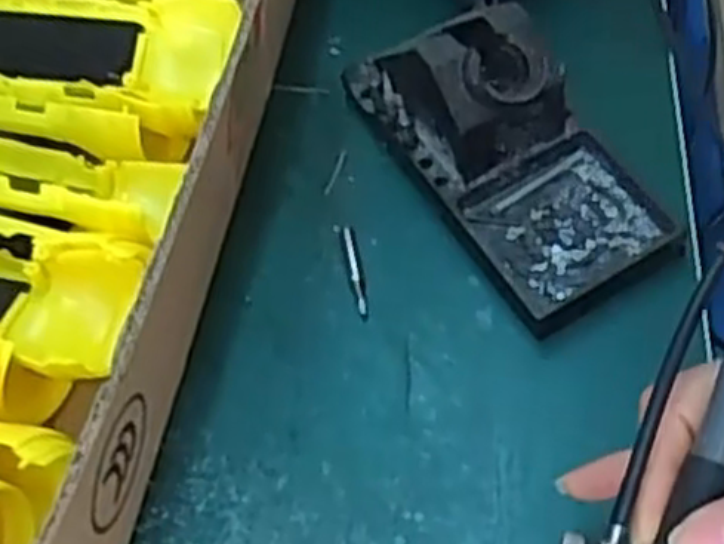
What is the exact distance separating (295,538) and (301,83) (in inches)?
8.81

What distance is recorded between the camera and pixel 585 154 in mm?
459

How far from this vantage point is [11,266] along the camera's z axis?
1.425ft

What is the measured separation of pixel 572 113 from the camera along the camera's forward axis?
46.2cm

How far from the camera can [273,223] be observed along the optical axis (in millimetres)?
471

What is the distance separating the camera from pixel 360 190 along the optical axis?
1.574ft

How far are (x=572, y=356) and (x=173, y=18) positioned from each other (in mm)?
221

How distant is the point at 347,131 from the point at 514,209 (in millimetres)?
92

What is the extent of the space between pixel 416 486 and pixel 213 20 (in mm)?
214

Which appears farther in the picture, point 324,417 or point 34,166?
point 34,166

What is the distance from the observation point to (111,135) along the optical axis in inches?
18.12

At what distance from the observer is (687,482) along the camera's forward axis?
0.913 feet

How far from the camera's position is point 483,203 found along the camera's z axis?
1.485 ft

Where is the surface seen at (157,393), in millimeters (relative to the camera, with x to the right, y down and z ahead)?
(-69, 43, 394)

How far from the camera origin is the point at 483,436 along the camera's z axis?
404 mm

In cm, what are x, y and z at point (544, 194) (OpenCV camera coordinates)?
(7.9, -3.3, 45.6)

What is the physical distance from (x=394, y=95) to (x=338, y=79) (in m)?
0.064

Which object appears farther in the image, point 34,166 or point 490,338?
point 34,166

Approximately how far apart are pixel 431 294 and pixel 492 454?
77 millimetres

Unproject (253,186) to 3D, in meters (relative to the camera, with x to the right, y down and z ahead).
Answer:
(-0.045, -0.037, 0.483)
